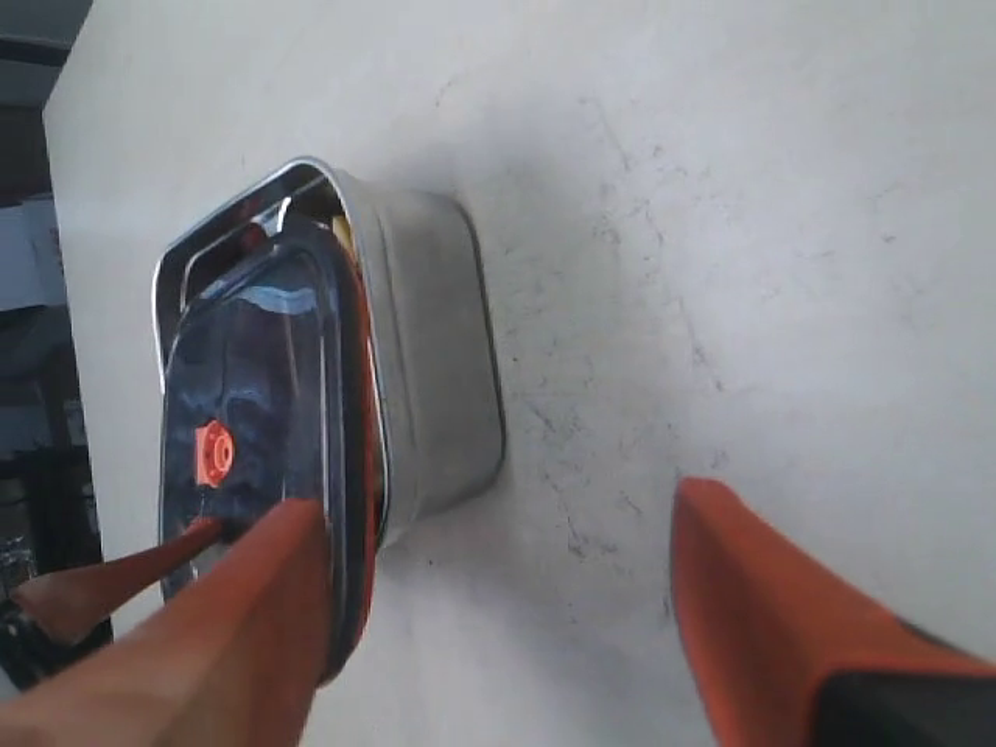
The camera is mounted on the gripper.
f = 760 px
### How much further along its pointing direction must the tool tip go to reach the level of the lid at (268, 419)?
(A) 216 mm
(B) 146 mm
B

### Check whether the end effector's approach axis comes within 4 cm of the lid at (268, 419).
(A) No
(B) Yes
A

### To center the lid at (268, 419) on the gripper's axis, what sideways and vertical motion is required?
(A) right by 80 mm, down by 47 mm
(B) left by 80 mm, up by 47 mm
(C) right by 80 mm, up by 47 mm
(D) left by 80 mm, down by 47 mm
D

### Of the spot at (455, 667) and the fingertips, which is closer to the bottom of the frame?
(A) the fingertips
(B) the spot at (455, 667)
B

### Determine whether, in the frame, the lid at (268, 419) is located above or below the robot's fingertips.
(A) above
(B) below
A

